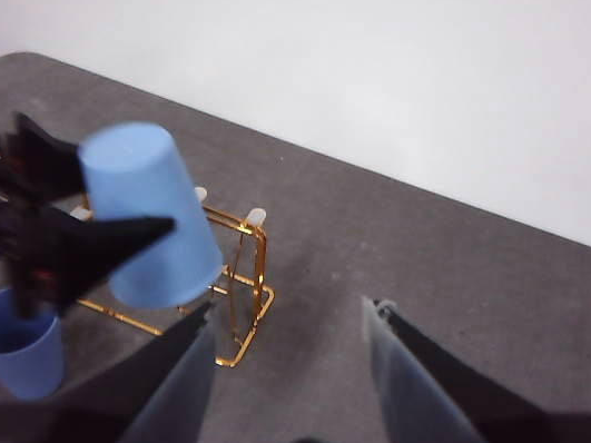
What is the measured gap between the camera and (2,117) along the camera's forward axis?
34.54 inches

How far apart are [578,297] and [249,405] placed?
0.510 metres

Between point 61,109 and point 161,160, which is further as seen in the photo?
point 61,109

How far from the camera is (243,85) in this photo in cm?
91.6

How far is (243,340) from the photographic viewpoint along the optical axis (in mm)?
617

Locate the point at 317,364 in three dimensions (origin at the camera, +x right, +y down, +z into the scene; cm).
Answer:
(2.7, 17.3, 60.8)

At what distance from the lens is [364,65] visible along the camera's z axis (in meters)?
0.805

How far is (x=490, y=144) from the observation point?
0.803 m

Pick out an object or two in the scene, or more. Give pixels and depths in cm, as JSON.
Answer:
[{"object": "rack", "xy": [239, 289], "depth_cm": 67.4}, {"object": "tilted cup", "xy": [165, 190], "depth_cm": 33.4}]

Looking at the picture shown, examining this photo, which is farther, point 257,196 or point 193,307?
point 257,196

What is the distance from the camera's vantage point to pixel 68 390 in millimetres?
553

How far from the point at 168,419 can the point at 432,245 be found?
734 mm

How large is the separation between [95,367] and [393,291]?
0.394m

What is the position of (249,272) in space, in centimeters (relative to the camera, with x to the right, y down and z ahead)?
(-6.4, 7.1, 69.9)

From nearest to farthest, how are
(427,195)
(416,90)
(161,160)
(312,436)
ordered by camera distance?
1. (161,160)
2. (312,436)
3. (416,90)
4. (427,195)

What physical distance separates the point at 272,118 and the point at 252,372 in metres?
0.506

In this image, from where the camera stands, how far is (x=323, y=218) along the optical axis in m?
0.799

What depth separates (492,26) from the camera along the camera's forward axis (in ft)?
2.286
